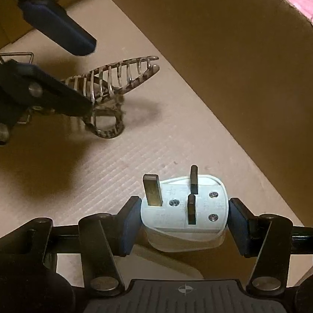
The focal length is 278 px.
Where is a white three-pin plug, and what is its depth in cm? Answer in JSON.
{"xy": [185, 210], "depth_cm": 12.6}
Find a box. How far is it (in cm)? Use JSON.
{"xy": [259, 37], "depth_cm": 11.6}
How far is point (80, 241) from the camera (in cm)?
7.5
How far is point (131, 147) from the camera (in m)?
0.199
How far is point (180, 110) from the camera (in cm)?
21.2
